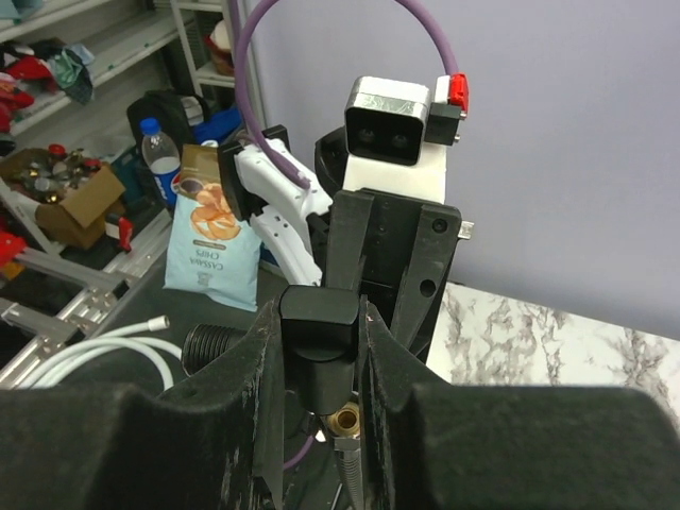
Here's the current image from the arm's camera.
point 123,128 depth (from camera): 240.5 cm
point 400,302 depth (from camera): 21.0 cm
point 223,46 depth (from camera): 210.2 cm
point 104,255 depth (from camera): 191.2 cm
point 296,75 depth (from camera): 63.4 cm
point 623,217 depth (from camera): 60.6 cm
